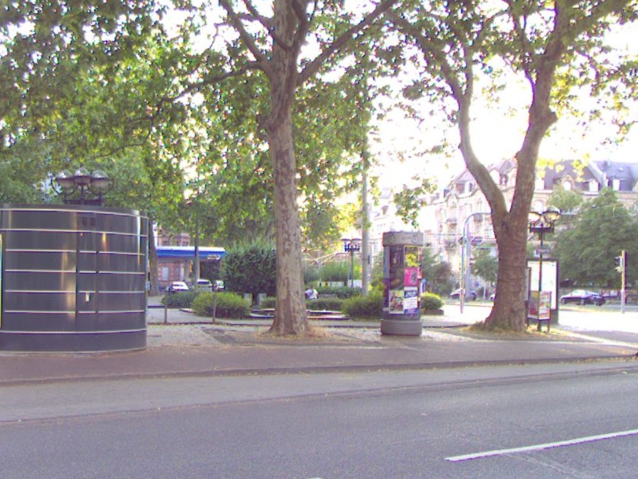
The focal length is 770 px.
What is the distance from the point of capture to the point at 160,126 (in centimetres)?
2613

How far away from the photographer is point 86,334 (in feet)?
46.3

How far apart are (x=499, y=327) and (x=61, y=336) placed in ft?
46.6

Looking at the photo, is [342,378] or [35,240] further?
[35,240]

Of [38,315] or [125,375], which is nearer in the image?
[125,375]

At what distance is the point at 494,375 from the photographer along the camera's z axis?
46.4ft

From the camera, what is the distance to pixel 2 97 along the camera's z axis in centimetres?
2052

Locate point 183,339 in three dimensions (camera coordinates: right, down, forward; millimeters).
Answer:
(-3056, 2155, 17157)

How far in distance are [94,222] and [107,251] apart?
0.60m

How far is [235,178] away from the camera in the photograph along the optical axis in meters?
26.6

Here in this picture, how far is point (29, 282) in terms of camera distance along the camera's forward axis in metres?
13.7

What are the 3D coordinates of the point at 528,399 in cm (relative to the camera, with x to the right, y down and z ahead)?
(271, 206, 1087)

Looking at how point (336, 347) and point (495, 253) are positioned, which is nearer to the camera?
point (336, 347)

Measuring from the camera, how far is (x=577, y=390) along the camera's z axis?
477 inches

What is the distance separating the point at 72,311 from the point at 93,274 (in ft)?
2.53

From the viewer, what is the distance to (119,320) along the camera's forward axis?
48.3 ft

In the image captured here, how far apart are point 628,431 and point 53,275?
9692 millimetres

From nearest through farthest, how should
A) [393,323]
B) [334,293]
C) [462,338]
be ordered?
[462,338]
[393,323]
[334,293]

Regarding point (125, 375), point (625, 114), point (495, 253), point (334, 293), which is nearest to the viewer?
point (125, 375)

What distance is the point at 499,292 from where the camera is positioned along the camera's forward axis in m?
24.6

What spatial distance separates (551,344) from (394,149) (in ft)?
51.1

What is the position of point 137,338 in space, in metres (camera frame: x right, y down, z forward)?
(-3.67, 1.92, 15.23)

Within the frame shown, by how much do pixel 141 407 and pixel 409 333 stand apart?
11.9 meters
